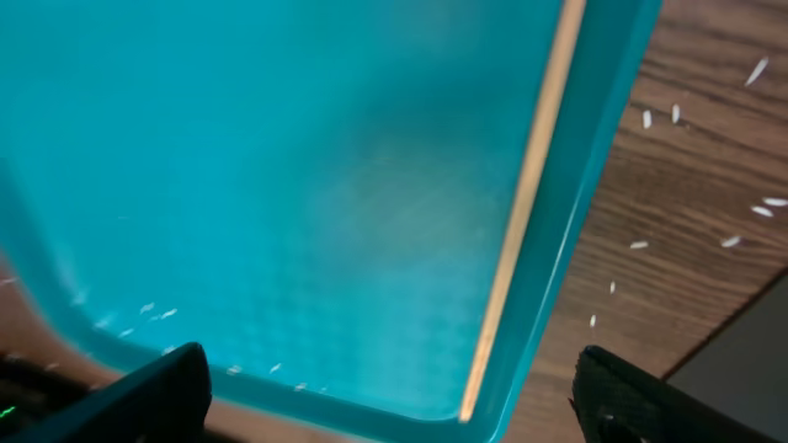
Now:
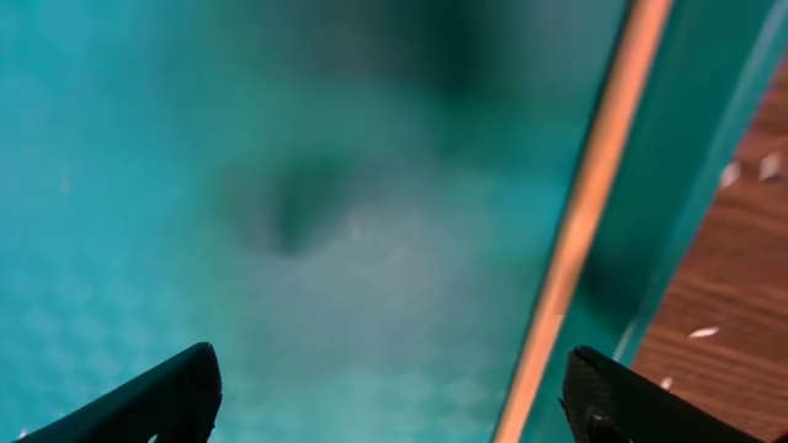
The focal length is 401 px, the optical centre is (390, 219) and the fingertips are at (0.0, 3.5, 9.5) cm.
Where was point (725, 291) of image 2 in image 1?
[653, 211]
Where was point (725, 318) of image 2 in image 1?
[654, 232]
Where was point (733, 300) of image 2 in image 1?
[659, 219]
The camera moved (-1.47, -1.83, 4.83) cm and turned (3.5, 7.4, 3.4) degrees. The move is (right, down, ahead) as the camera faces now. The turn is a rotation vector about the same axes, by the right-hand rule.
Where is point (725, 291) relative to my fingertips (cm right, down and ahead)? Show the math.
In image 1: (653, 211)
Lens distortion: small
With the camera's turn undone = (653, 211) rotated by (-3.5, -7.4, -3.4) degrees = (584, 222)
Shift in x = 584 - 725 = -141 px
Pixels from centre = 584 - 390 = 194 px
Depth = (focal length * move right - pixels from centre * move ahead) / shift = (401 * (-1.47) - 194 * 4.83) / (-141) = (-589.47 - 937.02) / (-141) = -1526.49 / (-141) = 10.8 cm
Right of the camera = (x - centre x) * depth / focal length = (725 - 390) * 10.8 / 401 = 9.0 cm
Down from the camera = (y - centre y) * depth / focal length = (291 - 219) * 10.8 / 401 = 1.9 cm
Offset = (right, down, depth) - fingertips = (9.0, 1.9, 10.8) - (0.0, 3.5, 9.5) = (9.0, -1.6, 1.3) cm
Between the fingers? no
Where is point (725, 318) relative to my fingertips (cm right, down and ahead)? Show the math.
In image 1: (654, 232)
Lens distortion: small
With the camera's turn undone = (654, 232) rotated by (-3.5, -7.4, -3.4) degrees = (587, 242)
Shift in x = 587 - 725 = -138 px
Pixels from centre = 587 - 390 = 197 px
Depth = (focal length * move right - pixels from centre * move ahead) / shift = (401 * (-1.47) - 197 * 4.83) / (-138) = (-589.47 - 951.51) / (-138) = -1540.98 / (-138) = 11.2 cm
Right of the camera = (x - centre x) * depth / focal length = (725 - 390) * 11.2 / 401 = 9.4 cm
Down from the camera = (y - centre y) * depth / focal length = (318 - 219) * 11.2 / 401 = 2.8 cm
Offset = (right, down, depth) - fingertips = (9.4, 2.8, 11.2) - (0.0, 3.5, 9.5) = (9.4, -0.7, 1.7) cm
Between the fingers? no
